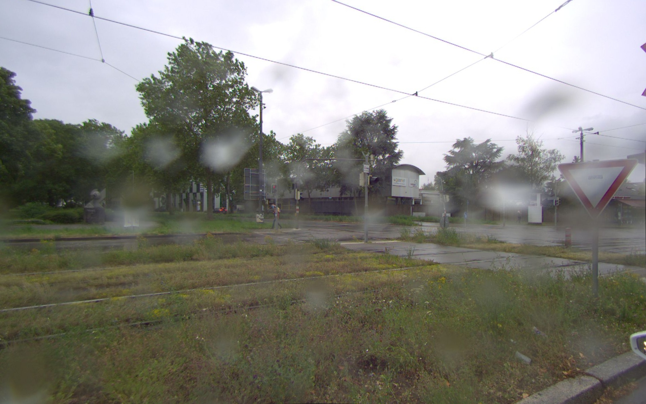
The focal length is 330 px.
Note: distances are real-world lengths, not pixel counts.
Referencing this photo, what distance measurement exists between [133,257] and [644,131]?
41.8 ft

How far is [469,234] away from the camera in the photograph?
1533 centimetres

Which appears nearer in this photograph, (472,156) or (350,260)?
(350,260)

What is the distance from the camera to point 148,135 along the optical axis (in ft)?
104

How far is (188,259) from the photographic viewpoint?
8.86 meters

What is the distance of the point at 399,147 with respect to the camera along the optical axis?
5835cm

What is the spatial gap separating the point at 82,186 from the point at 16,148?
1038 inches

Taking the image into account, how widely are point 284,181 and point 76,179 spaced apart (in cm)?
3401

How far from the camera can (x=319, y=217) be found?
4359 centimetres

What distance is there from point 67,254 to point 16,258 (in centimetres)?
92

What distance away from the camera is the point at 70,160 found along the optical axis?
4340cm

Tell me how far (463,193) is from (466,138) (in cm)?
3336

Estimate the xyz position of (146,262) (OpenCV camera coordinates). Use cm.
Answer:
(-435, 136, 803)

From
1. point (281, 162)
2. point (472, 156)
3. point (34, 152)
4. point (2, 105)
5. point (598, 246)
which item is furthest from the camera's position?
point (472, 156)

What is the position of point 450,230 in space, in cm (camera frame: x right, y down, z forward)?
(576, 114, 1524)

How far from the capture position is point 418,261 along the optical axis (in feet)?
29.1

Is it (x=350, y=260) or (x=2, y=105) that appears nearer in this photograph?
(x=350, y=260)

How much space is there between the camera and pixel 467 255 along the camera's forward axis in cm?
1026

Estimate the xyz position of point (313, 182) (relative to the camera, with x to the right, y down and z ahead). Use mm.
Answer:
(-2235, -3877, 62133)

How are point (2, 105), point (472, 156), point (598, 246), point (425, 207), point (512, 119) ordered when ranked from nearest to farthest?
point (512, 119) < point (598, 246) < point (2, 105) < point (425, 207) < point (472, 156)

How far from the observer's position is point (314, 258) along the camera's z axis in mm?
9139

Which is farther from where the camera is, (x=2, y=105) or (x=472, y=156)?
(x=472, y=156)

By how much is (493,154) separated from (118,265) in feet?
26.6
